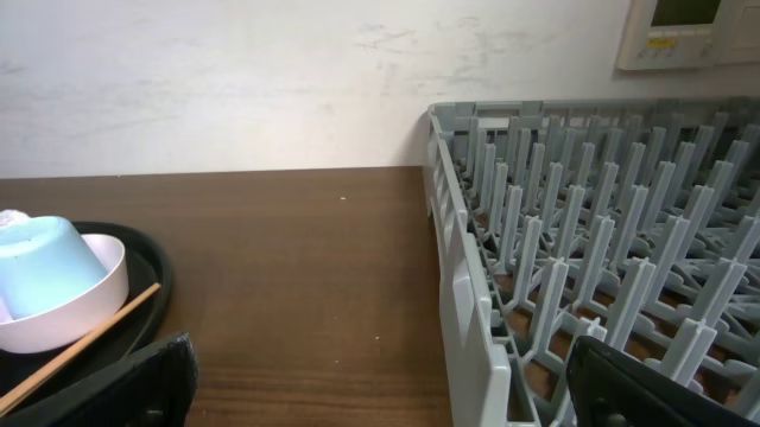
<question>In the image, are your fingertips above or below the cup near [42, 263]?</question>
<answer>In the image, the fingertips are below the cup near [42, 263].</answer>
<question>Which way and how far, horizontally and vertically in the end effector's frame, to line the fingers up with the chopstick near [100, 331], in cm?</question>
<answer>The sideways and vertical offset from the gripper's axis to the chopstick near [100, 331] is 23.1 cm left and 15.1 cm down.</answer>
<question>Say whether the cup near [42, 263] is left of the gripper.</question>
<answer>Yes</answer>
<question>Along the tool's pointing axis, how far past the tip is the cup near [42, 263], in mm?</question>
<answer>The remaining forward travel before the fingers are even with the cup near [42, 263] is 183 mm.</answer>
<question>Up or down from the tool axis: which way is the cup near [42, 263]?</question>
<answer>In the gripper's own frame, the vertical direction toward the cup near [42, 263] is down.</answer>
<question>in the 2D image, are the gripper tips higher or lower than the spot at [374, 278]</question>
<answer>The gripper tips are lower in the 2D image.</answer>
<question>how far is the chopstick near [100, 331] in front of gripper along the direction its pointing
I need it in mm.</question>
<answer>In the pointing direction, the distance still to close between the jaws and the chopstick near [100, 331] is 174 mm.</answer>
